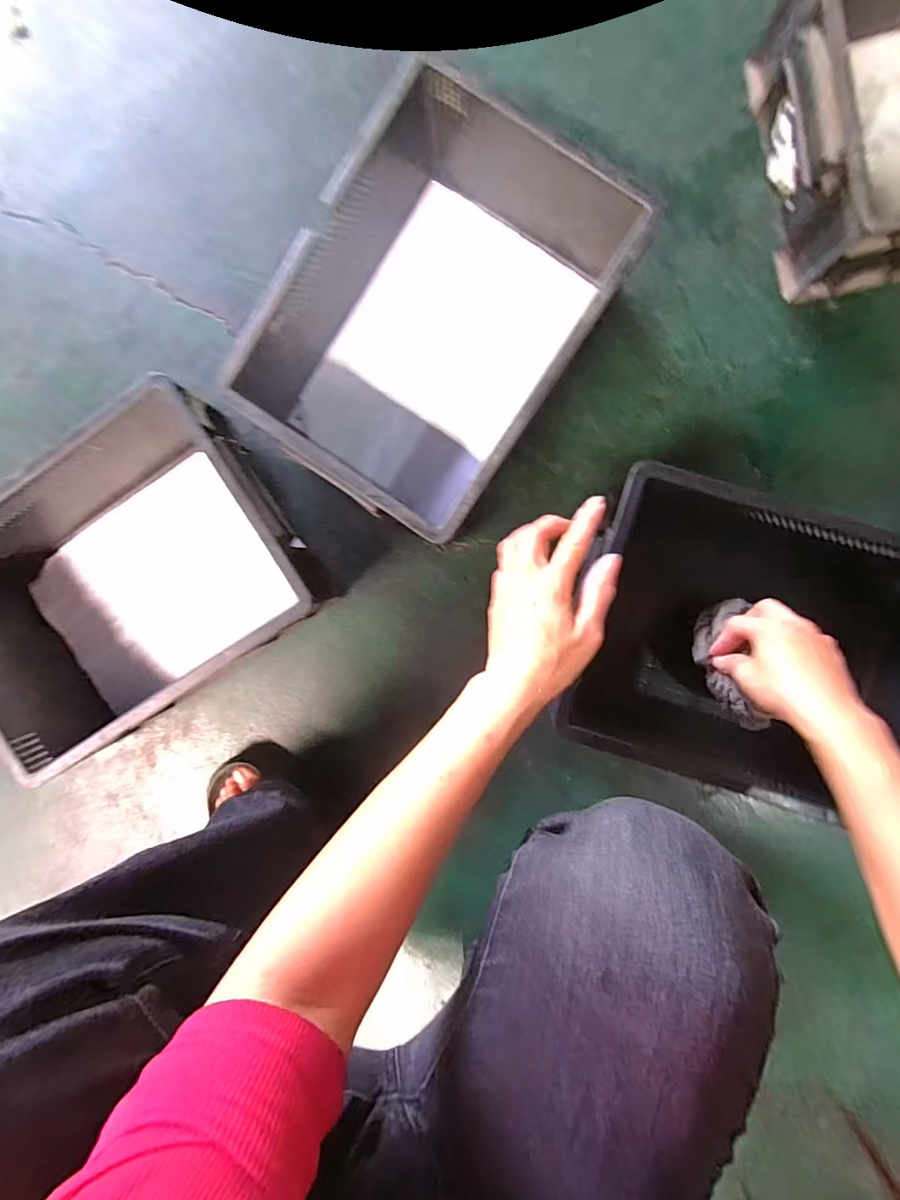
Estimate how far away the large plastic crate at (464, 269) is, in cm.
46.6
